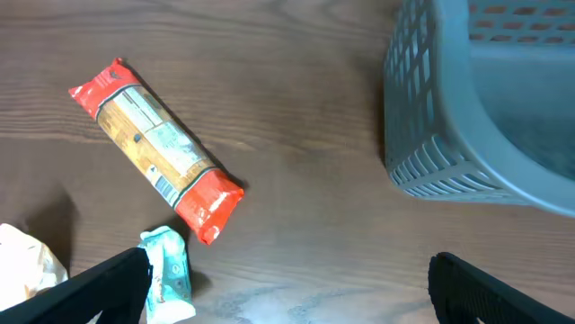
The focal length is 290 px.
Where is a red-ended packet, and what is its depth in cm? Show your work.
Position in the image: (196, 188)
Opposite edges: (138, 168), (181, 129)
Size in the image = √((181 - 138)² + (168 - 129)²) = 58 px
Actual size ≈ 7.9 cm
Distance from the camera = focal length · actual size / size in the image = 290 · 7.9 / 58 = 39.5 cm
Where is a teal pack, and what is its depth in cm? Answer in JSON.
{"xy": [171, 309], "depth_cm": 32.7}
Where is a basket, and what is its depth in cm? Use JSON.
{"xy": [480, 67], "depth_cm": 42.9}
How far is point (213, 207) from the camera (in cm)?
36.9
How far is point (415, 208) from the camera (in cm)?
40.5
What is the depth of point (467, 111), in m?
0.140
